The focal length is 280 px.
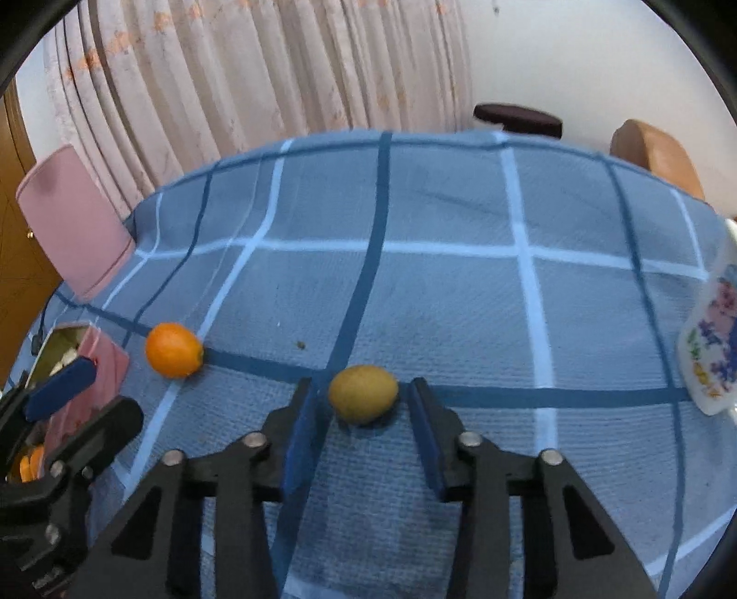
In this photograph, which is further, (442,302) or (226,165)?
(226,165)

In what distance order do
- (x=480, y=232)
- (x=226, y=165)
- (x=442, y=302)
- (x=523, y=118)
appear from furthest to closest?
(x=523, y=118) → (x=226, y=165) → (x=480, y=232) → (x=442, y=302)

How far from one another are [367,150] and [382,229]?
0.082m

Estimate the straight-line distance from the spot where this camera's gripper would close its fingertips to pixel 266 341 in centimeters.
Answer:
6.9

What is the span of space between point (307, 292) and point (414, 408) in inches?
4.22

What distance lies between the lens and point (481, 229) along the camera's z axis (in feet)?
0.598

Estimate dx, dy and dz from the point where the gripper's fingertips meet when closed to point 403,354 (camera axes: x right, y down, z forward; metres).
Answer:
(0.021, -0.017, 0.012)

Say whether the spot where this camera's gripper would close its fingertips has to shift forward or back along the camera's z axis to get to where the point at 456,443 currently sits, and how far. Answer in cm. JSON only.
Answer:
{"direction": "back", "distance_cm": 5.2}

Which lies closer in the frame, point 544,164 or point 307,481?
point 307,481

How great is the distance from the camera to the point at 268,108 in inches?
34.15

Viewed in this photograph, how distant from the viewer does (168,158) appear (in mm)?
701

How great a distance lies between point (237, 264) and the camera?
21.2cm

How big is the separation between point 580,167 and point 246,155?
33.3cm

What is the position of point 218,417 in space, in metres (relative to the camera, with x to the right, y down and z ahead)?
(-0.078, 0.056, 0.135)

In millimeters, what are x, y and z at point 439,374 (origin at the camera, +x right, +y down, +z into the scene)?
(38, 28, 130)

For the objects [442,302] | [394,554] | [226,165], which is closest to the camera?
[394,554]

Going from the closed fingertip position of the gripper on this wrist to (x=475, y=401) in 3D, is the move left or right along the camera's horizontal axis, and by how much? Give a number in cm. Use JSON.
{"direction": "right", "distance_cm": 5.1}

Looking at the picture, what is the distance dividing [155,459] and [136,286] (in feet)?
0.739

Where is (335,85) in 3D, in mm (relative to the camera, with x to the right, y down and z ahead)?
(-107, -1025, 945)

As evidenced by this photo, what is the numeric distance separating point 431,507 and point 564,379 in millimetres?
87

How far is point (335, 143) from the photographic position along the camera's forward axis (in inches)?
8.94

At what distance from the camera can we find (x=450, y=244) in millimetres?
182

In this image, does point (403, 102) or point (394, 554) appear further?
point (403, 102)

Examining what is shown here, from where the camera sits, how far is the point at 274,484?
63 mm

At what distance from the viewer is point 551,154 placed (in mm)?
165

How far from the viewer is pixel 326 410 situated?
0.130m

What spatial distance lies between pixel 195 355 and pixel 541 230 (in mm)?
247
